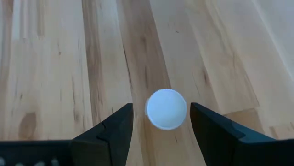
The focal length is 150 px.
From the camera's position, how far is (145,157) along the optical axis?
14.3 centimetres

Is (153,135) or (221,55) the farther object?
(221,55)

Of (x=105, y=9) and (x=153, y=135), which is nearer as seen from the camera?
(x=153, y=135)

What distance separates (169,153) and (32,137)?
135mm

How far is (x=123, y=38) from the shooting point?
0.581ft

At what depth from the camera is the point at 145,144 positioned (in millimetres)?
146

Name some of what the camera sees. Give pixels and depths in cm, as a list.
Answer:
- white cap [166, 109]: 9.8 cm

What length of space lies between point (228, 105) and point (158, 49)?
3.83 inches

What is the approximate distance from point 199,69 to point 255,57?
6.9cm

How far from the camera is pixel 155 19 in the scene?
0.607 feet

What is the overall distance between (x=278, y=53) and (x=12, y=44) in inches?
12.33

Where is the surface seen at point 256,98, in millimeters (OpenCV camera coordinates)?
(115, 16, 160)

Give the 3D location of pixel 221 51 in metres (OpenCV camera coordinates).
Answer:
(0.084, -0.038, 0.174)

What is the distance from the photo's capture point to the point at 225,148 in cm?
6.5

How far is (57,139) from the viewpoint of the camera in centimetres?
14.5

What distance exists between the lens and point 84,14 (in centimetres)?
18.6

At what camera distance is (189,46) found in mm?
175
